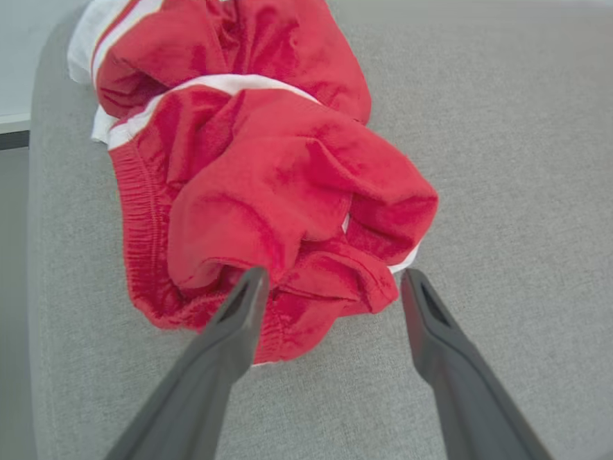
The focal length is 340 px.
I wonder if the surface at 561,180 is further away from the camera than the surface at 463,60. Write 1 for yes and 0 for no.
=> 0
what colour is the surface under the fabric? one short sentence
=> The surface is grey.
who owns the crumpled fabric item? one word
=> Unknown
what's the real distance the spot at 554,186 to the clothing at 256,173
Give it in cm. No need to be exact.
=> The clothing at 256,173 lies at a distance from the spot at 554,186 of about 26 cm.
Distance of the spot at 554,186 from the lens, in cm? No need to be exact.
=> In camera coordinates, the spot at 554,186 has a depth of 27 cm.
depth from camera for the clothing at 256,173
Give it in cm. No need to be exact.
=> The estimated depth of the clothing at 256,173 from the camera is 14 cm.
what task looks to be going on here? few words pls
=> Picking up a crumpled garment
